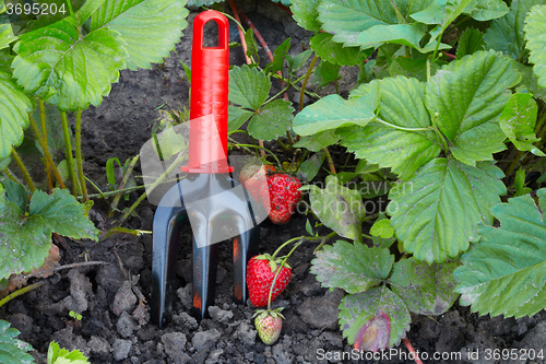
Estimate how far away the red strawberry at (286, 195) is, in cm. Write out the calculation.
Endpoints: (284, 173), (284, 223)
Real size ≈ 3.6 cm
Apparent size = 223 - 173 = 50 px
Focal length ≈ 1350 px
Depth = focal length * real size / apparent size = 1350 * 3.6 / 50 = 97.2 cm
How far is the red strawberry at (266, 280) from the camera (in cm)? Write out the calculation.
Endpoints: (264, 253), (264, 307)
Real size ≈ 3.7 cm
Apparent size = 307 - 253 = 54 px
Depth = focal length * real size / apparent size = 1350 * 3.7 / 54 = 92.5 cm
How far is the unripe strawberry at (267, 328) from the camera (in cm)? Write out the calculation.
Endpoints: (269, 308), (269, 345)
Real size ≈ 2.5 cm
Apparent size = 345 - 308 = 37 px
Depth = focal length * real size / apparent size = 1350 * 2.5 / 37 = 91.2 cm
